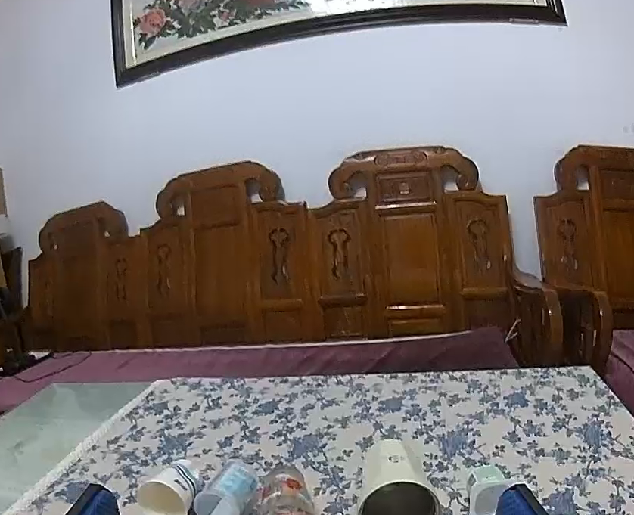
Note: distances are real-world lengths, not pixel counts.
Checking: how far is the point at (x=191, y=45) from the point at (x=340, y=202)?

It comes to 0.91 meters.

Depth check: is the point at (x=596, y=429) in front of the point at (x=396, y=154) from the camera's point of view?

yes

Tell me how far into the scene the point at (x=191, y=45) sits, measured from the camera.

Its depth is about 1.74 meters.

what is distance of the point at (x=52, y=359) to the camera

Around 1.74 meters.

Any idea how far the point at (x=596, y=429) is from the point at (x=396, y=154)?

The distance is about 1.19 meters.

